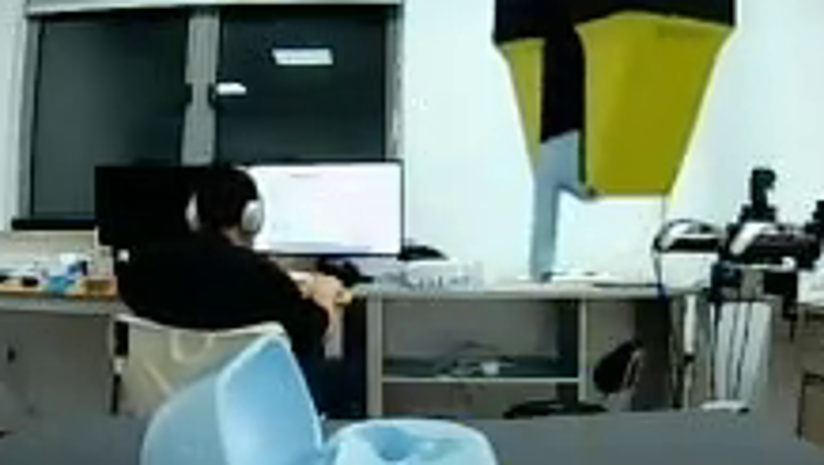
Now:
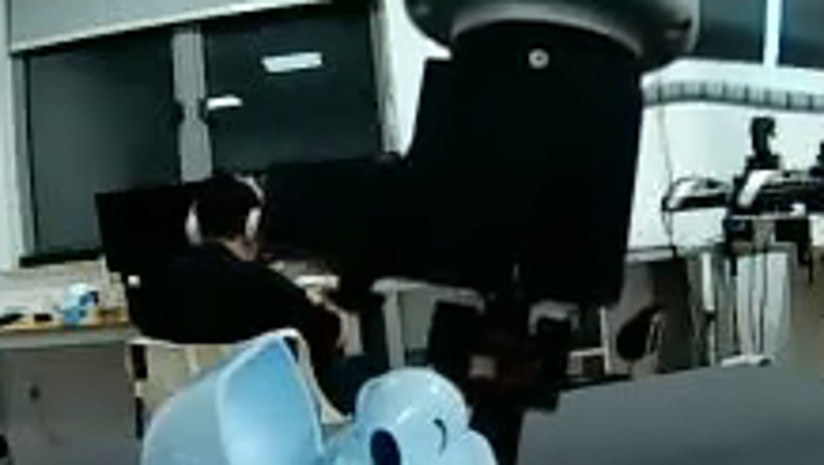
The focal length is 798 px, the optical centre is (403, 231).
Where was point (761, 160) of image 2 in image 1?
[757, 211]
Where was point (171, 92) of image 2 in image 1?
[183, 74]
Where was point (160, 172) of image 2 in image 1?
[162, 151]
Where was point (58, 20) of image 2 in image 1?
out of view
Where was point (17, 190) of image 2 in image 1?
[16, 153]
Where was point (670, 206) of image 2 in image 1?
[662, 245]
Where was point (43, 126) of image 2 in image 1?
[51, 92]
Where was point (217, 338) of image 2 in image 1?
[202, 324]
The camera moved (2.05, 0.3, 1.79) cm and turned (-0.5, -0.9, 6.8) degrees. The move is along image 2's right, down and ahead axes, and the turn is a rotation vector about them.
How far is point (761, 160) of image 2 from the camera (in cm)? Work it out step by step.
Same point in image 1: (757, 211)
Lens distortion: too large to triangulate
Depth by eye: about 206.5 cm
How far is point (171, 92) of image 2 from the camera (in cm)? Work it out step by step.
Same point in image 1: (183, 74)
Lens distortion: too large to triangulate
Depth by eye: about 301.7 cm
